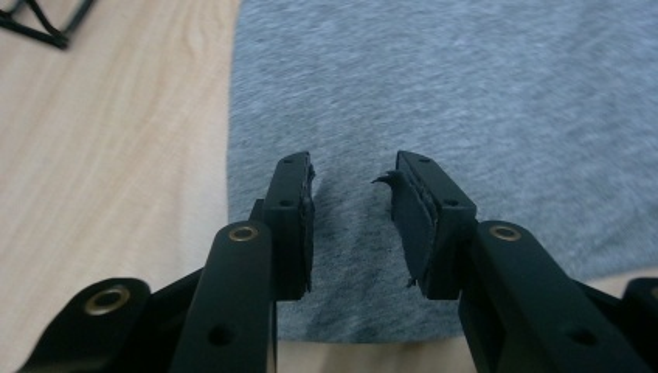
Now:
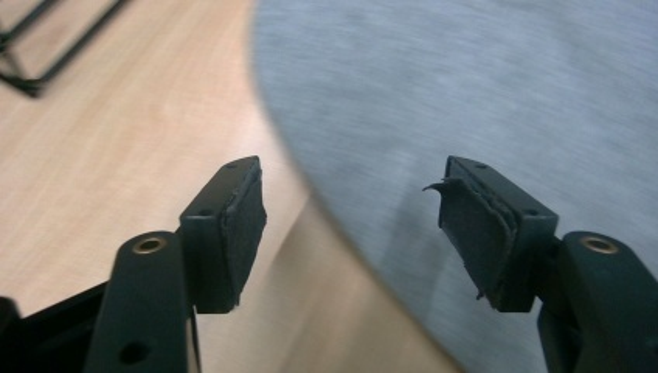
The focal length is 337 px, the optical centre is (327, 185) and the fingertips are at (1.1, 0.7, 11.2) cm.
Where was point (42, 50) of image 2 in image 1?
[63, 0]
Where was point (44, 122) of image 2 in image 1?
[79, 70]
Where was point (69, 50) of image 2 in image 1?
out of view
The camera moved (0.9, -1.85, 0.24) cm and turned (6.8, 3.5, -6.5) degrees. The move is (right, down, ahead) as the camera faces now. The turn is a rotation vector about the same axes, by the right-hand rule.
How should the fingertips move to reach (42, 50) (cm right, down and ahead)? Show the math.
In image 1: (63, 0)
Lens distortion: small
With the camera's turn undone = (63, 0) rotated by (-6.8, -3.5, 6.5) degrees = (67, 13)
Parallax in y = 13 - 50 = -37 px
Pixels from centre = 13 - 185 = -172 px
Depth = (focal length * move down - pixels from centre * move ahead) / parallax = (337 * (-1.85) - (-172) * 0.24) / (-37) = (-623.45 - (-41.28)) / (-37) = -582.17 / (-37) = 15.7 cm
Right of the camera ~ -13.4 cm
Down from the camera ~ -6.4 cm
From the fingertips = (right, down, depth) - fingertips = (-13.4, -6.4, 15.7) - (1.1, 0.7, 11.2) = (-14.5, -7.1, 4.5) cm
Between the fingers? no
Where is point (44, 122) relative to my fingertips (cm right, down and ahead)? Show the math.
In image 1: (79, 70)
Lens distortion: small
With the camera's turn undone = (79, 70) rotated by (-6.8, -3.5, 6.5) degrees = (69, 81)
Parallax in y = 81 - 122 = -41 px
Pixels from centre = 81 - 185 = -104 px
Depth = (focal length * move down - pixels from centre * move ahead) / parallax = (337 * (-1.85) - (-104) * 0.24) / (-41) = (-623.45 - (-24.96)) / (-41) = -598.49 / (-41) = 14.6 cm
Right of the camera ~ -12.4 cm
Down from the camera ~ -2.8 cm
From the fingertips = (right, down, depth) - fingertips = (-12.4, -2.8, 14.6) - (1.1, 0.7, 11.2) = (-13.5, -3.5, 3.4) cm
Between the fingers? no
